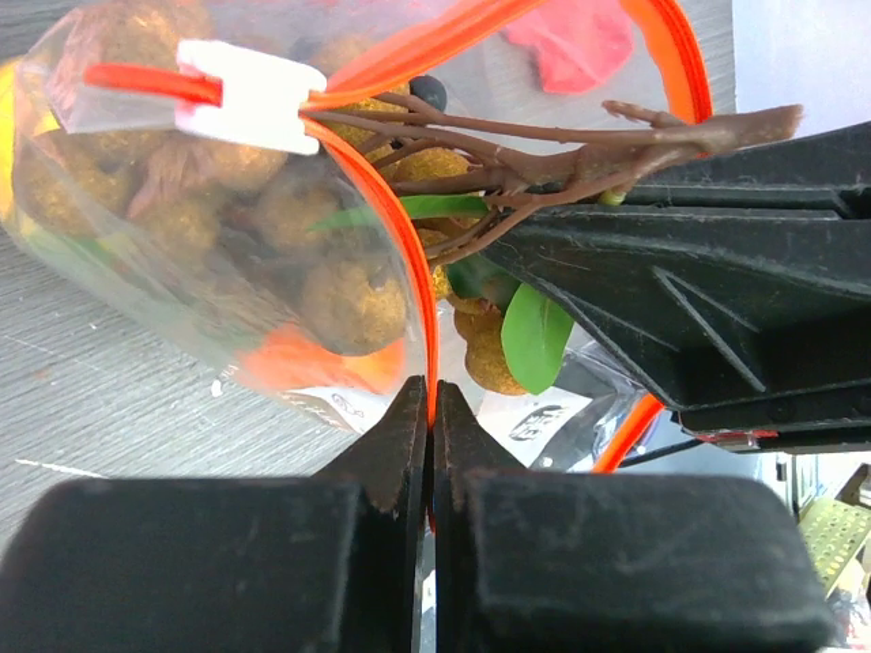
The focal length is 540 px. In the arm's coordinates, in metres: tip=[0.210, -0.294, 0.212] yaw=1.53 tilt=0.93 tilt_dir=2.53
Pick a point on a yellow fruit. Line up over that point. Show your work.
Yellow fruit: pixel (487, 370)
Spot straight below the gripper: (232, 316)
Error right in the image ≈ 0.013 m
Error up in the image ≈ 0.006 m, ignoring height (the point only appears below the landing spot because of the viewpoint)
Image right, in the arm's axes = (cos(yaw), sin(yaw)) = (cos(1.53), sin(1.53)) = (0.041, 0.999)
Image up, in the arm's axes = (-sin(yaw), cos(yaw)) = (-0.999, 0.041)
Move = error right · image right + error up · image up = 0.013 · (0.041, 0.999) + 0.006 · (-0.999, 0.041) = (-0.005, 0.013) m
New position = tip + move = (0.210, -0.294) + (-0.005, 0.013) = (0.205, -0.281) m
Distance to move = √((-0.005)² + 0.013²) = 0.014 m
Lined up before the move (within 0.02 m)? 0.014 < 0.02, so yes
